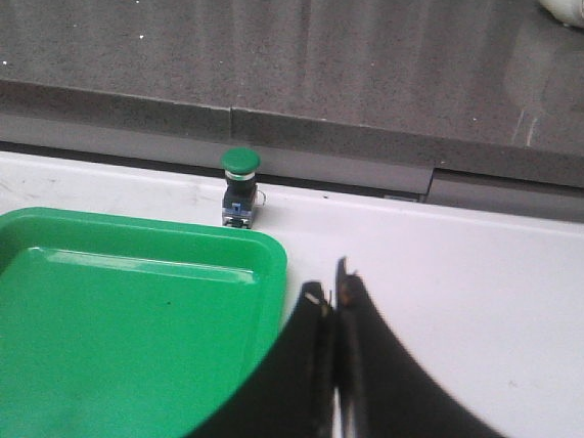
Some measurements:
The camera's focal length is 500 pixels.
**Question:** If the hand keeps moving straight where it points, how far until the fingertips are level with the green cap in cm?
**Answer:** About 36.0 centimetres.

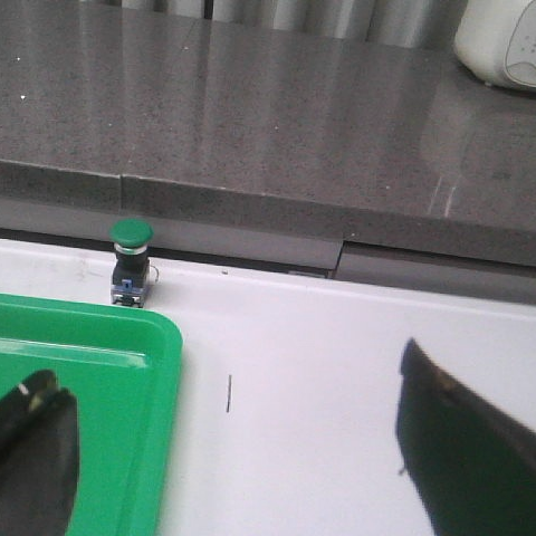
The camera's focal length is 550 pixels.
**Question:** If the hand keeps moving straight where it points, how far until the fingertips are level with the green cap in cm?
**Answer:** About 35.9 centimetres.

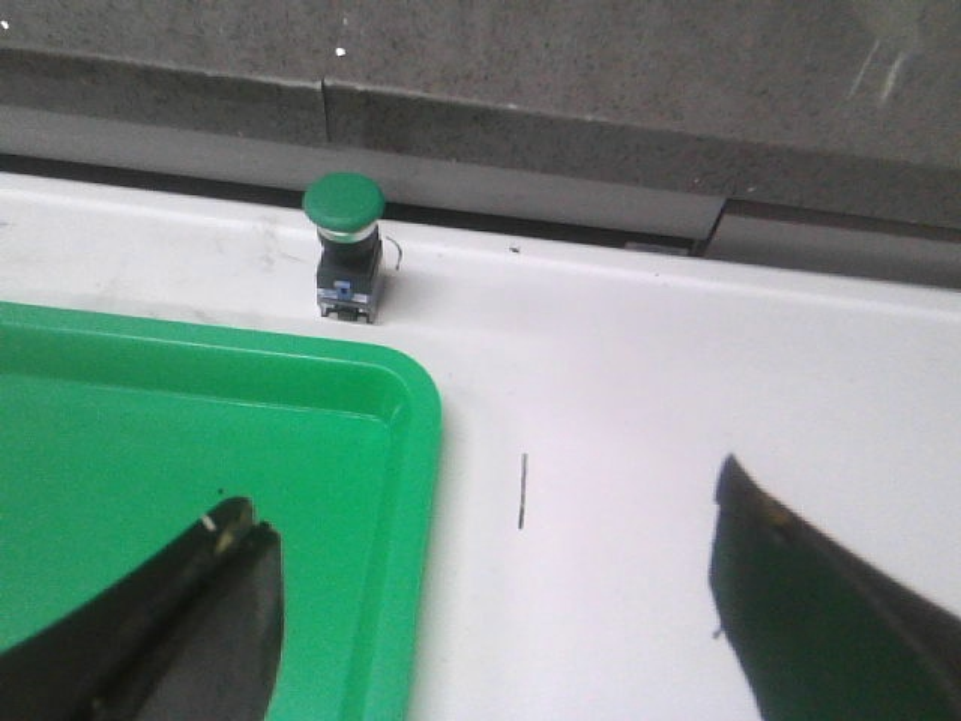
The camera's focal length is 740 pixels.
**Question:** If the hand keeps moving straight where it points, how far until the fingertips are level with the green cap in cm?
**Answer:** About 25.2 centimetres.

